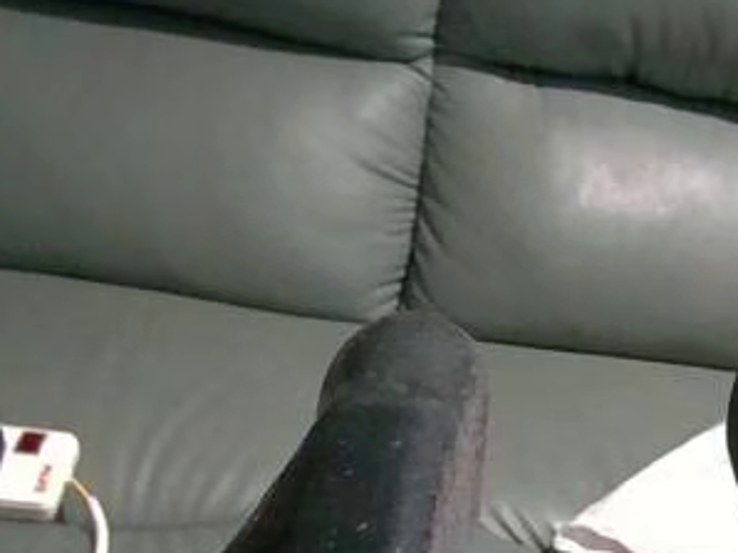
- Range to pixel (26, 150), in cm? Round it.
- approximately 92 cm
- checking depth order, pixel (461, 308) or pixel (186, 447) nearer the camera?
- pixel (186, 447)
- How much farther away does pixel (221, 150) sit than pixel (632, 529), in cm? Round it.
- approximately 23 cm
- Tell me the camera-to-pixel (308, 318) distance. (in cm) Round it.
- approximately 91 cm
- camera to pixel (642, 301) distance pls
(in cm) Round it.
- approximately 90 cm
